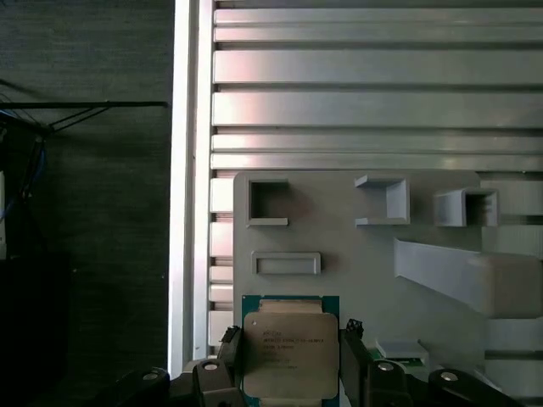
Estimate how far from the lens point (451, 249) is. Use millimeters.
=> The camera is 199 mm from point (451, 249).
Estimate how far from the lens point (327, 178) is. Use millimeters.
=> The camera is 297 mm from point (327, 178).
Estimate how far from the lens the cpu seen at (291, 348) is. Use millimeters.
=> The camera is 151 mm from the cpu seen at (291, 348).
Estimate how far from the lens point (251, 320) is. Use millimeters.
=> The camera is 153 mm from point (251, 320).
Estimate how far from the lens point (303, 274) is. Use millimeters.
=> The camera is 293 mm from point (303, 274).
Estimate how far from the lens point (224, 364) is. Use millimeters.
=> The camera is 114 mm from point (224, 364).
